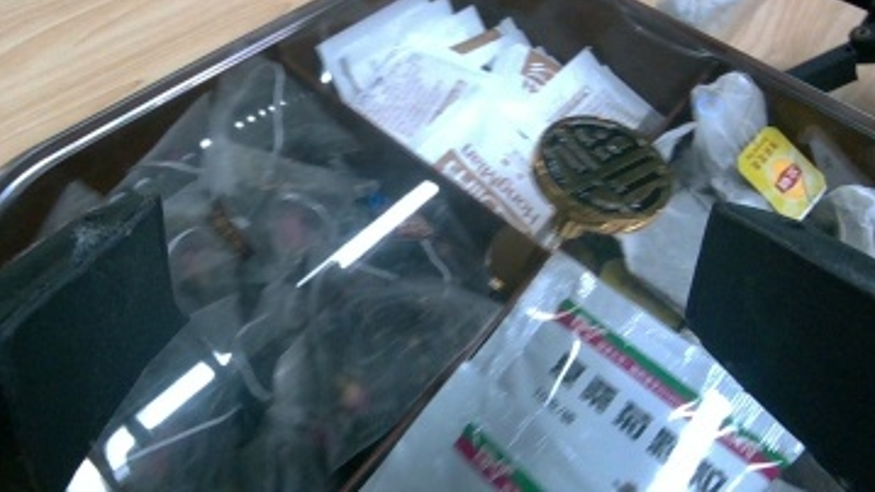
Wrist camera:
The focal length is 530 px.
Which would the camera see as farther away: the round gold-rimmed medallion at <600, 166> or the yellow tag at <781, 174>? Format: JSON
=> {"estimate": "yellow tag"}
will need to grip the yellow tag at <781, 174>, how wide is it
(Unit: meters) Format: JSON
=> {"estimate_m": 0.032}
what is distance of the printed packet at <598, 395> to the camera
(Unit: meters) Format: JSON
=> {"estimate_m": 0.131}
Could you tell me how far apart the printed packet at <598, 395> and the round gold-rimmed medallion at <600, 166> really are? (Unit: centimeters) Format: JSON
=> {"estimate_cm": 5.7}
